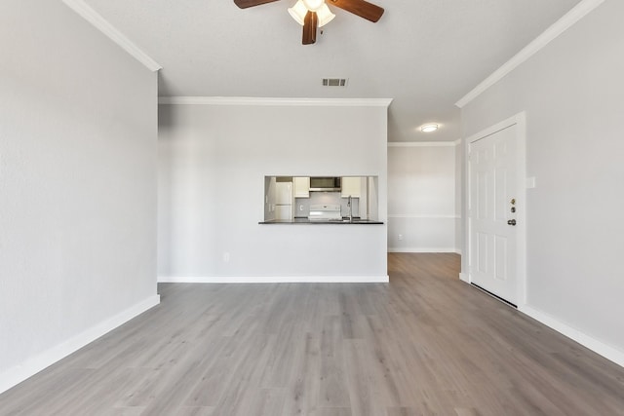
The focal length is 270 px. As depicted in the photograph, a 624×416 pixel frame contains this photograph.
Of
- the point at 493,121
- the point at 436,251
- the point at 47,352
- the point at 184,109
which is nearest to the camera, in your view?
the point at 47,352

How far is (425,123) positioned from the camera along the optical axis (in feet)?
16.3

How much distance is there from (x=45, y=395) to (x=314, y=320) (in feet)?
6.20

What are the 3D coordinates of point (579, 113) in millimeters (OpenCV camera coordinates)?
(2162, -764, 2156)

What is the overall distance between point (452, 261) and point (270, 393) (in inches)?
192

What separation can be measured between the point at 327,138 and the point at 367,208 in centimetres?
149

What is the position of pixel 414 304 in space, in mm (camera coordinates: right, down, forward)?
(1158, 1087, 3006)

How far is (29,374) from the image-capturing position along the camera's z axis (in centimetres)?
171

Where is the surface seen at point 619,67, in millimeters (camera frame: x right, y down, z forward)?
(2156, -984, 1871)

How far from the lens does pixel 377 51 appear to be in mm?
2670

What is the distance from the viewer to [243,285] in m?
3.75

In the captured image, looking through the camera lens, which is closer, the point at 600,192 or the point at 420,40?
the point at 600,192

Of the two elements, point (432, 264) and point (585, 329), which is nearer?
point (585, 329)

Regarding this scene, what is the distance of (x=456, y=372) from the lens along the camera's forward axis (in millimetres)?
1752

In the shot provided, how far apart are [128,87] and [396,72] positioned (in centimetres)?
285

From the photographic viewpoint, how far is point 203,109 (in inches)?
154

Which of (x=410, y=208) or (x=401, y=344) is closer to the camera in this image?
(x=401, y=344)

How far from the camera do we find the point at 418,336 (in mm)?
2254

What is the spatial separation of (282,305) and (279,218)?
2552mm

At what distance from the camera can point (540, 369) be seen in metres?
1.79

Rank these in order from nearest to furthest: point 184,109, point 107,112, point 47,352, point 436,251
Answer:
point 47,352, point 107,112, point 184,109, point 436,251

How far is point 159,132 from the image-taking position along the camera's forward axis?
155 inches

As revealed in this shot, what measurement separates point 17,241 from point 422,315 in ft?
10.7
